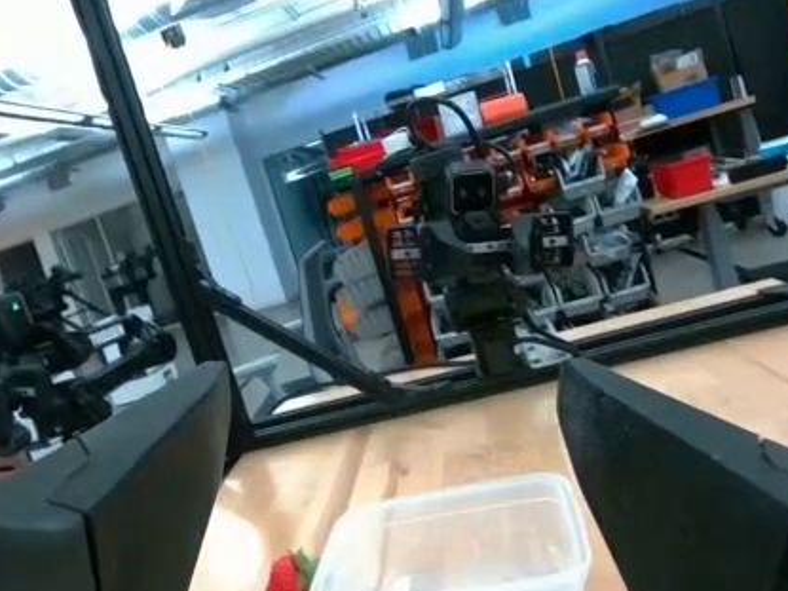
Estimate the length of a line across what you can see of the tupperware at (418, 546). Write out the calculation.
Actual size ≈ 17.7 cm
Edge pixels: (325, 546), (589, 546)
Size in pixels = 589 − 325 = 264 px
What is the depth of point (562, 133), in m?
2.057
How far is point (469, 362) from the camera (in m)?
0.846
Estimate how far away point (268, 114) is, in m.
4.767
